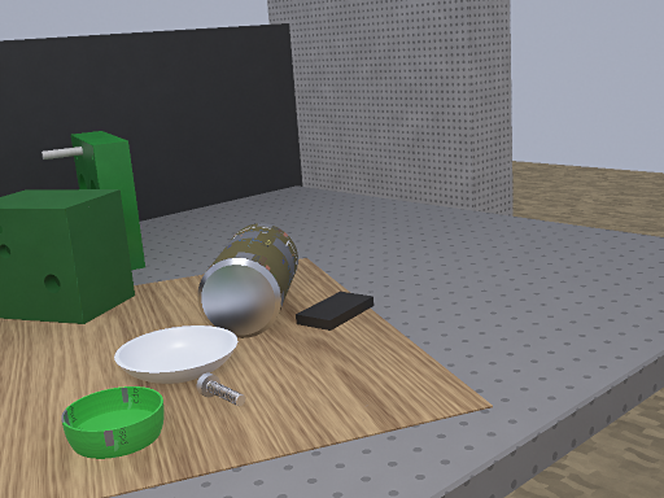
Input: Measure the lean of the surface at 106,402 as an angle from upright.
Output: 7 degrees.
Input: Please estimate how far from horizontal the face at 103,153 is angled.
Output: 90 degrees.
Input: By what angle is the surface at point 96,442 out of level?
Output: 84 degrees.
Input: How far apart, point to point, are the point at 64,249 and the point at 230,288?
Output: 16 centimeters.
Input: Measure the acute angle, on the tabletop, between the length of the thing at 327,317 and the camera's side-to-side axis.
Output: 55 degrees.
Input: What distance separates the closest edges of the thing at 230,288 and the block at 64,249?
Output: 9 centimeters.
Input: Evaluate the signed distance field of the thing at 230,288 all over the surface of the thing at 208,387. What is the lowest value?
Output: 9 centimeters.
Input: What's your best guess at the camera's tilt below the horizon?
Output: 15 degrees.
